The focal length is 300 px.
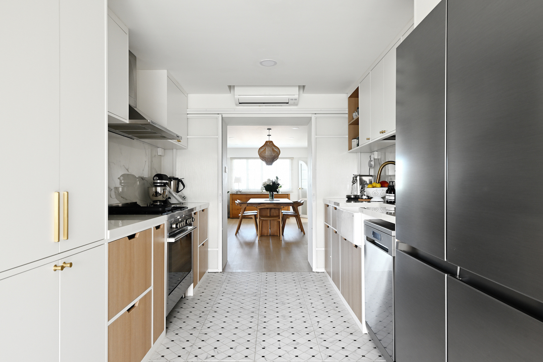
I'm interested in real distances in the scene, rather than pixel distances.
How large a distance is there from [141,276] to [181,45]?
1.87m

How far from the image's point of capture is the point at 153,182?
9.66 ft

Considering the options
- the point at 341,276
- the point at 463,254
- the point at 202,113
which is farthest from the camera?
the point at 202,113

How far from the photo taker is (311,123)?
4.10m

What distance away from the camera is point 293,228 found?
766cm

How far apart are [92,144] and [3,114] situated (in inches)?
19.7

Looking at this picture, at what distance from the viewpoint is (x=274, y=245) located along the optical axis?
5.59m

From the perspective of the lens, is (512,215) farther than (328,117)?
No

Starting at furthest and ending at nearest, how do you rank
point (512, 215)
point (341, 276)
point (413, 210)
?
point (341, 276) → point (413, 210) → point (512, 215)

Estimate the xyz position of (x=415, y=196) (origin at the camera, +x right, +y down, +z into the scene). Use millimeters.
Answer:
(644, 68, 1356)

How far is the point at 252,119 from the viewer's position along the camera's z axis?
4.16 metres

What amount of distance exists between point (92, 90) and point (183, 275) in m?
1.92

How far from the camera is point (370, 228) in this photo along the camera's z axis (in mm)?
2094

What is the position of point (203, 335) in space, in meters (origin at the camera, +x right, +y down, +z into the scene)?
(-0.52, 1.19, 2.33)

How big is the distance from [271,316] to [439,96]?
222 cm

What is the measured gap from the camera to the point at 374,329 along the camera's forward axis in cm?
207

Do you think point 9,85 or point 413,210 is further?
point 413,210

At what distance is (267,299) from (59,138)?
2.47 metres

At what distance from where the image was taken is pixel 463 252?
1.02 m

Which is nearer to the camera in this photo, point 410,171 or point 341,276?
point 410,171

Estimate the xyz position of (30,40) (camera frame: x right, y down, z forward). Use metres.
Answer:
(-0.79, -0.46, 0.99)

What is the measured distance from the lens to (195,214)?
3.26m

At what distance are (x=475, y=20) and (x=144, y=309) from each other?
7.15 feet
